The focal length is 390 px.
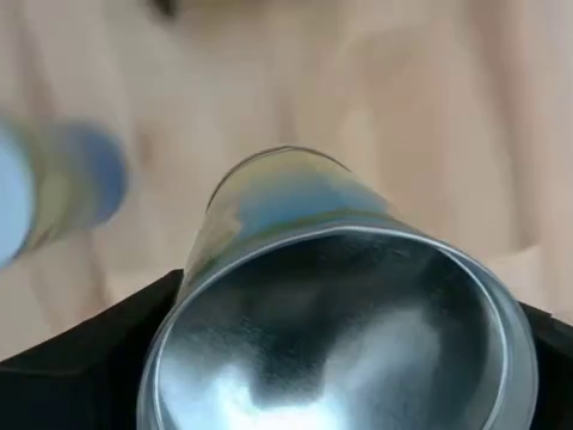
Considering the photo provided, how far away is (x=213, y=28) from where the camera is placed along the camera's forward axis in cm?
22.3

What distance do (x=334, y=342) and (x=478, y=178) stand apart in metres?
0.20

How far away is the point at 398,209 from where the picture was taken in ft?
0.81

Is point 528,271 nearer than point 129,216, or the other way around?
point 129,216

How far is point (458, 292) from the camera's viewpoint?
0.09m

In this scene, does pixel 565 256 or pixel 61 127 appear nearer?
pixel 61 127

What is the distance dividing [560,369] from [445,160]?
0.651 ft

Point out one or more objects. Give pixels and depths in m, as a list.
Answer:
- silvery can (338, 323): 0.087 m

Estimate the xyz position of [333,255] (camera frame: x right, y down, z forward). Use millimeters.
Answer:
(10, 9, 85)

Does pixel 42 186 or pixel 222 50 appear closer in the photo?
pixel 42 186

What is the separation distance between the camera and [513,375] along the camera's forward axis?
73 mm

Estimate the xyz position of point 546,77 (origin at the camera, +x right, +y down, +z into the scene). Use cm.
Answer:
(15.8, -8.4, 23.9)

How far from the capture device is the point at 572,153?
0.816 feet

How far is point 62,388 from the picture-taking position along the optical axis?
51 millimetres

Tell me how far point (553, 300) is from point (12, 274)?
1.164 feet

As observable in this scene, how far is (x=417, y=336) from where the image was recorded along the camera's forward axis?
88 millimetres

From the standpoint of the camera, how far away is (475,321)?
3.30 inches

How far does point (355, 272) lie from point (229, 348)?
0.03 metres
